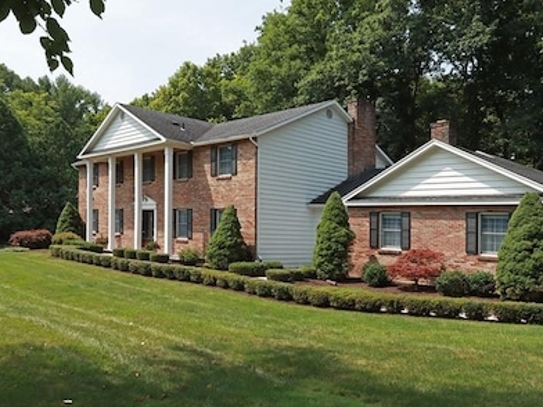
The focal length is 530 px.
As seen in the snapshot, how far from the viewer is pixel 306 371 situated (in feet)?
22.2

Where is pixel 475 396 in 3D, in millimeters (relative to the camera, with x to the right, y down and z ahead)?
(2294, 2169, 5794)

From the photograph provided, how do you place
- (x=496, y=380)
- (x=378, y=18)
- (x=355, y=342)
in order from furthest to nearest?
(x=378, y=18)
(x=355, y=342)
(x=496, y=380)

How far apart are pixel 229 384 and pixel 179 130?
829 inches

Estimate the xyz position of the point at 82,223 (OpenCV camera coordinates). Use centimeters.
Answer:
(-1105, 119, 3238)

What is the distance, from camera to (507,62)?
34.1 meters

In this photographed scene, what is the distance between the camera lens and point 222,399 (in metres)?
5.54

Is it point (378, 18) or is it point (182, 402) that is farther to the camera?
point (378, 18)

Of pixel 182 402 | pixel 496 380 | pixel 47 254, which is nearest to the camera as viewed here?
pixel 182 402

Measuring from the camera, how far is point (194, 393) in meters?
5.73

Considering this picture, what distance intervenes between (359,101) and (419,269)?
11706 mm

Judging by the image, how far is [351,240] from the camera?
1826 centimetres

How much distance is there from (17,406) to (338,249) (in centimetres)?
1358

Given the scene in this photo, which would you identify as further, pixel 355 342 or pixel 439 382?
pixel 355 342

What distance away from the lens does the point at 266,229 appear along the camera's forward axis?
21694mm

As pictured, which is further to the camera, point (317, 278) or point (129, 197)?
point (129, 197)

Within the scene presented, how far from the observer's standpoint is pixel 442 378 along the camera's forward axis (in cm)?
656

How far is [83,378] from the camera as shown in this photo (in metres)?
6.27

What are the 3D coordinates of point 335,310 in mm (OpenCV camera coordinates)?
(1601, 2649, 13035)

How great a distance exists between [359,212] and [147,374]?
552 inches

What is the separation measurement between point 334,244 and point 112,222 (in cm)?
1474

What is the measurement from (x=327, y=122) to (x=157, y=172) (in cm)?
884

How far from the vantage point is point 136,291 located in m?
15.3
